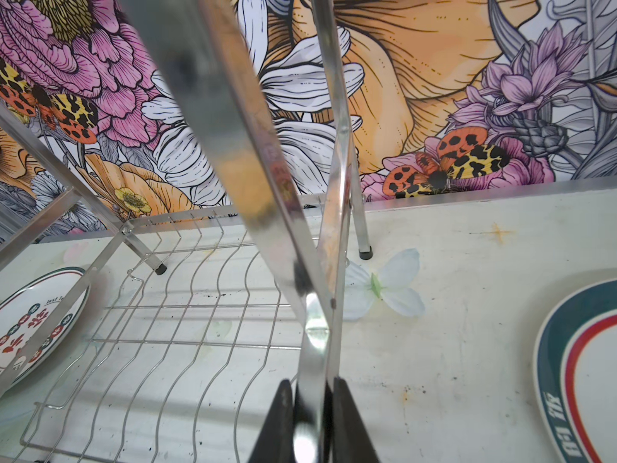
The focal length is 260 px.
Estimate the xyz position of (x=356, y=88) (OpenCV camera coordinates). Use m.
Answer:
(0.055, -0.151, 0.302)

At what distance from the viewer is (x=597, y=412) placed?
0.17 meters

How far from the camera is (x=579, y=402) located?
0.566 ft

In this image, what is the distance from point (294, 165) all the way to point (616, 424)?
0.38 metres

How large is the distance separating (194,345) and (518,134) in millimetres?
437

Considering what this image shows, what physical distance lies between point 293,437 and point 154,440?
0.846ft

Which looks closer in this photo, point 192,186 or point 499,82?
point 499,82

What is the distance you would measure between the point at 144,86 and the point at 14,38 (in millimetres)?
151

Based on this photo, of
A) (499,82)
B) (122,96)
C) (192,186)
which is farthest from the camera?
(192,186)

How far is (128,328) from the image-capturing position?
0.34 metres

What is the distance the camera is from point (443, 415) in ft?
0.63

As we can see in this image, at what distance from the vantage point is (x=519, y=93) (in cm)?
27.8

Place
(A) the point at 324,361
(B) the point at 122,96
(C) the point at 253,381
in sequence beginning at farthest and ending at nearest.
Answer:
1. (B) the point at 122,96
2. (C) the point at 253,381
3. (A) the point at 324,361

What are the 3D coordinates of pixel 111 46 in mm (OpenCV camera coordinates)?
(-225, -197, 310)

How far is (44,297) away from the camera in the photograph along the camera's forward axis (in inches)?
16.79

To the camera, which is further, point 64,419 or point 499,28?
point 64,419

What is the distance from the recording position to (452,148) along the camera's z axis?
1.078ft

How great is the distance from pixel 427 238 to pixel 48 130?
568 mm

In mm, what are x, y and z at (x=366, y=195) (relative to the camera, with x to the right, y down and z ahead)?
(88, -49, 389)

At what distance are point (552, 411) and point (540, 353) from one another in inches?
1.40

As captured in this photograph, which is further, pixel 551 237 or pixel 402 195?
pixel 402 195

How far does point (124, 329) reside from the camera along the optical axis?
0.34 meters

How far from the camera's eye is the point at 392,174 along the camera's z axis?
1.197 ft
